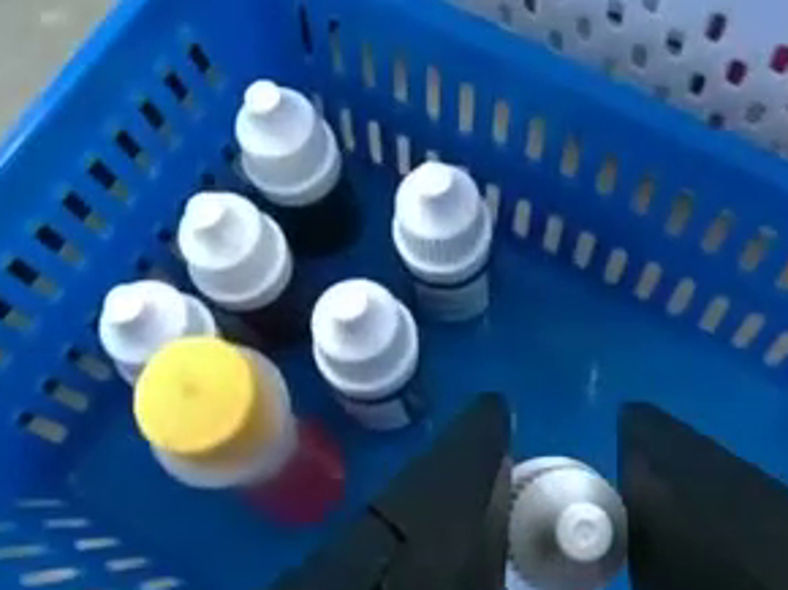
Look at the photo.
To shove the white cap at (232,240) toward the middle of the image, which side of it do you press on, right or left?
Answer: Left.
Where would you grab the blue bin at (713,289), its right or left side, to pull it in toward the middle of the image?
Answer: Left.
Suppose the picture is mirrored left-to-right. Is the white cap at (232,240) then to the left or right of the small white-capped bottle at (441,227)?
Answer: Right.
